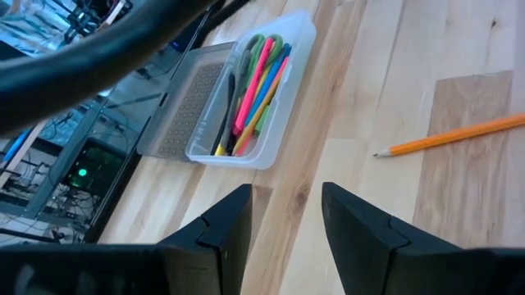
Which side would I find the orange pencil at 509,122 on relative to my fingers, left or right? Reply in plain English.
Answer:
From the hand's current position, the orange pencil at 509,122 is to the right.
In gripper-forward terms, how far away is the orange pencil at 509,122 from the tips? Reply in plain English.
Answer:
In the gripper's forward direction, the gap from the tips to the orange pencil at 509,122 measures 73 mm.
